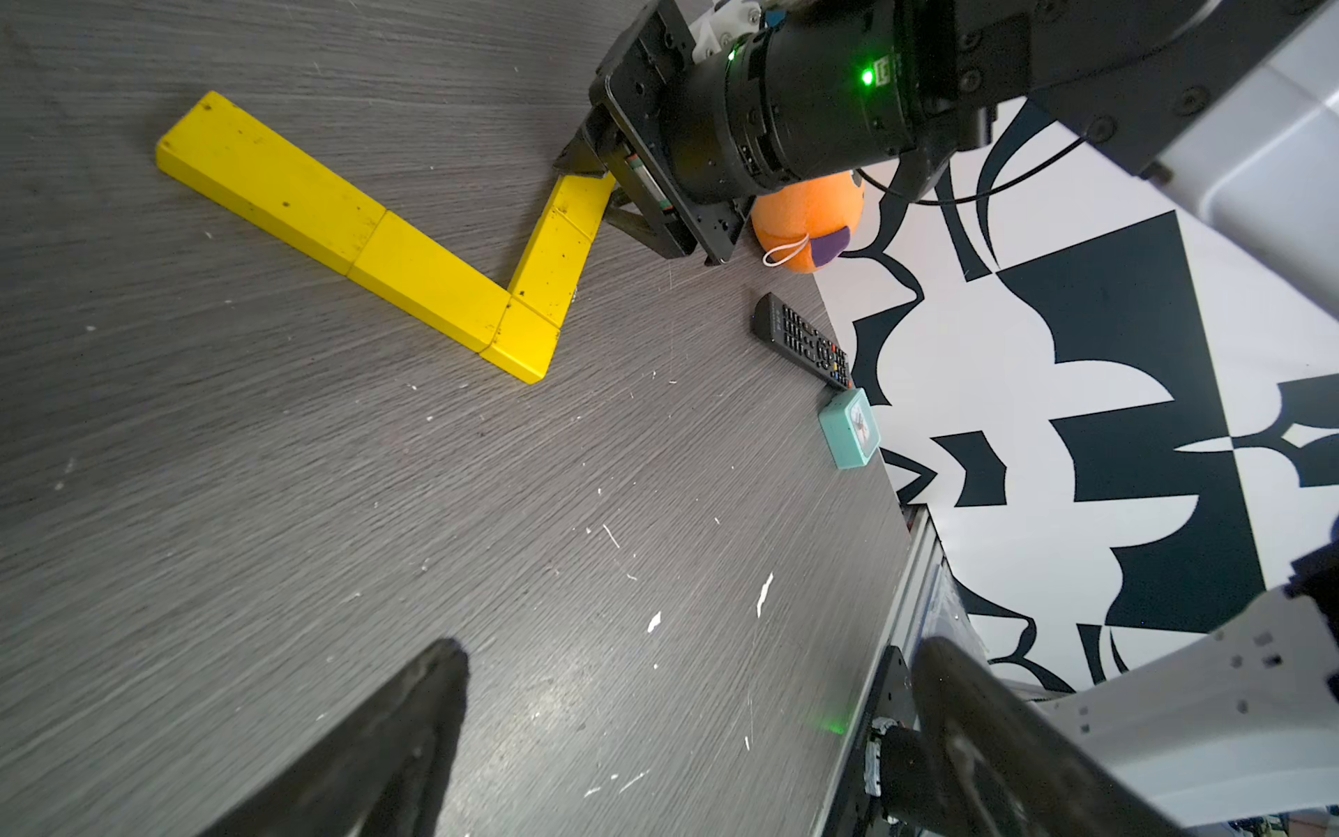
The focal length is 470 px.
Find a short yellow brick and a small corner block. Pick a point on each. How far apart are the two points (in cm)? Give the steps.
Short yellow brick: at (406, 268), depth ≈ 20.3 cm
Small corner block: at (523, 347), depth ≈ 23.5 cm
Offset across the image ≈ 4.8 cm
Depth offset = 23.5 − 20.3 = 3.2 cm
Distance = √(offset across the image² + depth offset²) = √(4.8² + 3.2²) = 5.8 cm
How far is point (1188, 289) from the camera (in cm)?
41.1
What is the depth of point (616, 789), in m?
0.241
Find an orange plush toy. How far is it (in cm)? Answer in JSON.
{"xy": [806, 219], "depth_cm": 37.7}
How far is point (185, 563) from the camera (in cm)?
15.0
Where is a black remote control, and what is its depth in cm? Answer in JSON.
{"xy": [802, 344], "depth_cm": 44.2}
